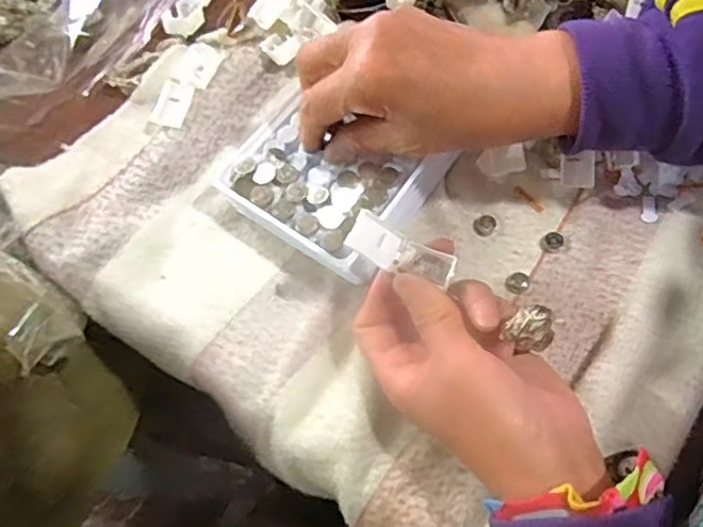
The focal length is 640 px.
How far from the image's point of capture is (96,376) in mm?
446

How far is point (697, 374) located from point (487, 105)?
17.4 cm

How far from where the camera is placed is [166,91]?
40.9cm

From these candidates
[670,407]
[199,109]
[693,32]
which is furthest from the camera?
[199,109]

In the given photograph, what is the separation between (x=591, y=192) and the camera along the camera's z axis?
0.349 metres

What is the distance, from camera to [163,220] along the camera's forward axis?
38.9 cm

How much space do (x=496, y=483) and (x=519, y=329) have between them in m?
0.064

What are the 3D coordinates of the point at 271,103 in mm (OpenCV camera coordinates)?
(-47, -101, 414)

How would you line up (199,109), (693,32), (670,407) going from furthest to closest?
(199,109), (670,407), (693,32)

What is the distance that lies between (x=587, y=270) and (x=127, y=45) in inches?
12.85

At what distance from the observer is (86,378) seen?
0.440 m

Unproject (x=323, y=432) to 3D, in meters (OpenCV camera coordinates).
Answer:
(-0.010, 0.082, 0.326)

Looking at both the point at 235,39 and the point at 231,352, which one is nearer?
the point at 231,352

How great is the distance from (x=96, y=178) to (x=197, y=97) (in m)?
0.075

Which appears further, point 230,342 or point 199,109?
point 199,109

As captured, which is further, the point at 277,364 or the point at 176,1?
the point at 176,1

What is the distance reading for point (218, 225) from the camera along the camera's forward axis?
38.4 cm

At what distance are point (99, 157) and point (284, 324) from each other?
0.532 feet

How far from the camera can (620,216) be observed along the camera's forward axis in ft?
1.128

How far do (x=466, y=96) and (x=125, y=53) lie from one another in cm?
25.6

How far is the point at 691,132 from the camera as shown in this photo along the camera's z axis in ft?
0.883

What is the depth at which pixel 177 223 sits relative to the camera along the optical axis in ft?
1.273

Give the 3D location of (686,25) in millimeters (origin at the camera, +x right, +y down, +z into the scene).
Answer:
(149, -107, 256)
